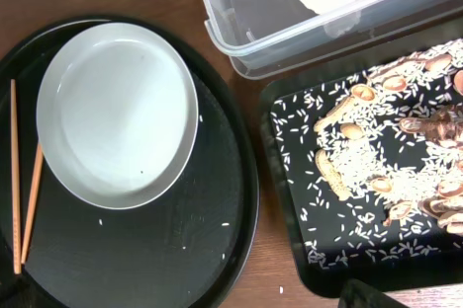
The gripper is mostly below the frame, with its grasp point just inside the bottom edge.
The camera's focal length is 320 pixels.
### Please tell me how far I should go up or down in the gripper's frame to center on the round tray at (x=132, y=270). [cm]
It's 17.4 cm down in the gripper's frame.

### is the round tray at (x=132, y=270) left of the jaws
Yes

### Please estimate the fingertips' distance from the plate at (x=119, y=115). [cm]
I'd put it at 27.8 cm.

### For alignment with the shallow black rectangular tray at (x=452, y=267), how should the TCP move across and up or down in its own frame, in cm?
Go 21.3 cm right and 10.0 cm down.

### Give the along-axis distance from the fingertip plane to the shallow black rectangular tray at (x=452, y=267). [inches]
Still 5.2 in.

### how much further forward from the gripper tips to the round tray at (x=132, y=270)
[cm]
The round tray at (x=132, y=270): 21.2 cm.

